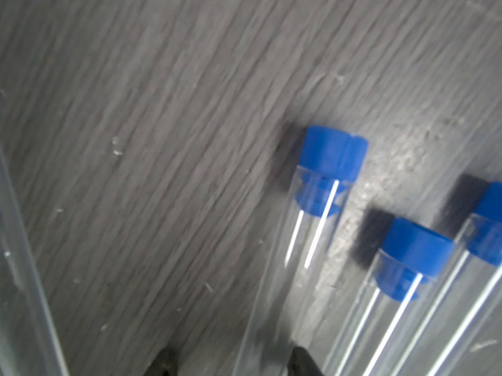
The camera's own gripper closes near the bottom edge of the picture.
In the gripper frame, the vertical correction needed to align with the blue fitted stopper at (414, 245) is 4.5cm up.
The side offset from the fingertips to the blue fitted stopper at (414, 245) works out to 5.1cm right.
